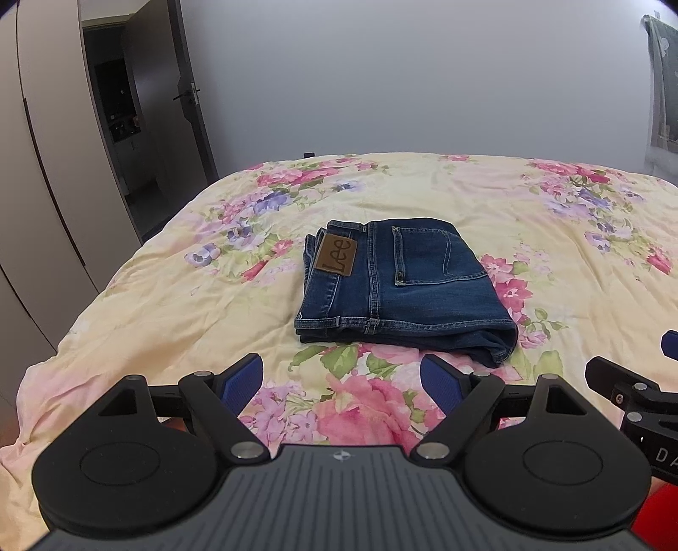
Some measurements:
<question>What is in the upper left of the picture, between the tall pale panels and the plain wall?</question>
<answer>An open dark door</answer>
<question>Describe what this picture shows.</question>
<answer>A black two-fingered gripper faces a folded pair of dark blue jeans lying on a bed with a floral cover, with a wall and an open door behind it.</answer>
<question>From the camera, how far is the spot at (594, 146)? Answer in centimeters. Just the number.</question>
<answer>142.1</answer>
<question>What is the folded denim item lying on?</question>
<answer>A bed with a floral cover</answer>
